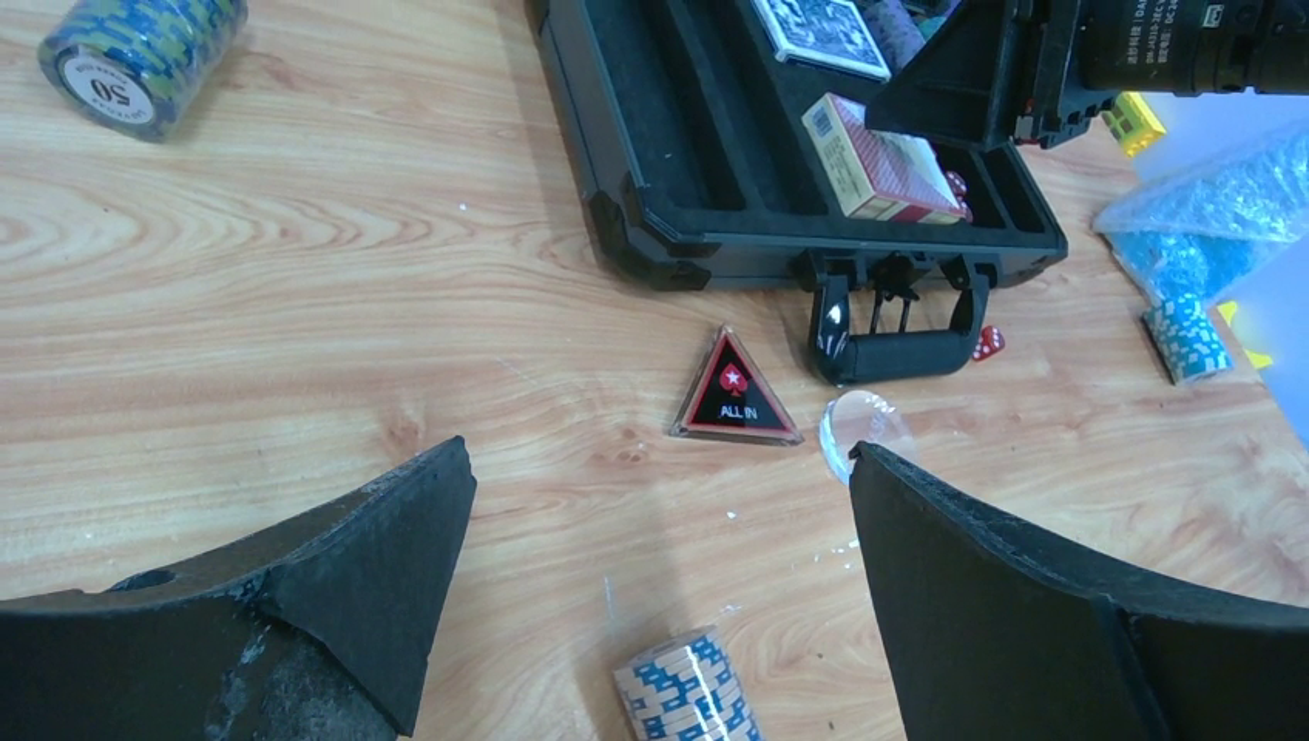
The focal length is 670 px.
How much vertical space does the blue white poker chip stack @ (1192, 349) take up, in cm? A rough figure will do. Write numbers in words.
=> Four centimetres
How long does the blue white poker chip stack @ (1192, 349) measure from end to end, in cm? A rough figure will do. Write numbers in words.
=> Seven centimetres
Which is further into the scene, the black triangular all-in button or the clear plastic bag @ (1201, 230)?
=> The clear plastic bag
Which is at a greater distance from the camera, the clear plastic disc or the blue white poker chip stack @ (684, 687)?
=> The clear plastic disc
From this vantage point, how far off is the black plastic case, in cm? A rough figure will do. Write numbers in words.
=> Thirty-four centimetres
